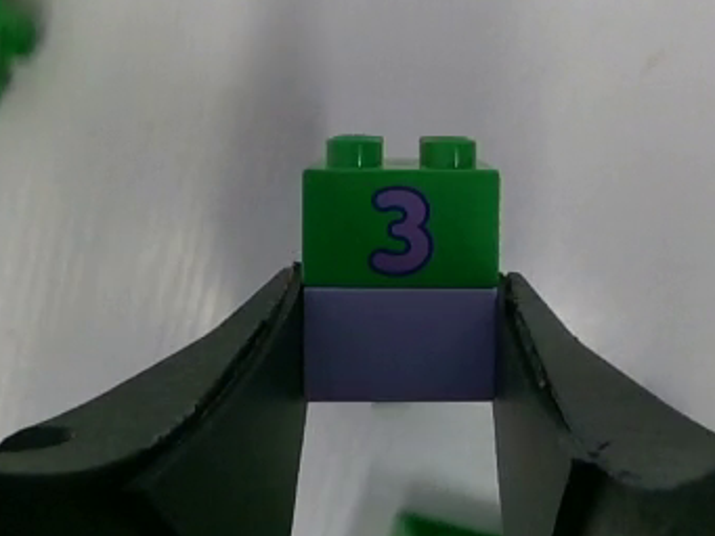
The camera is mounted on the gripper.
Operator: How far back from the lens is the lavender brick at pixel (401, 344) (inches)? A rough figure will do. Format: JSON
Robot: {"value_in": 5}
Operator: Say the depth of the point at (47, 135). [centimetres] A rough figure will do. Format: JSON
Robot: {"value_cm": 24}
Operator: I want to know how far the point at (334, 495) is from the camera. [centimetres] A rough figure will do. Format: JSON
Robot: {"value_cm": 26}
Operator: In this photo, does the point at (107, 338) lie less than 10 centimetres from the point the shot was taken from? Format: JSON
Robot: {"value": false}
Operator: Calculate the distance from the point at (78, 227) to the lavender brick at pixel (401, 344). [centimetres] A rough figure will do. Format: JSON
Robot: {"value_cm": 15}
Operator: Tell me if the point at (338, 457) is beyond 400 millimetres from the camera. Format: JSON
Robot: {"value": false}
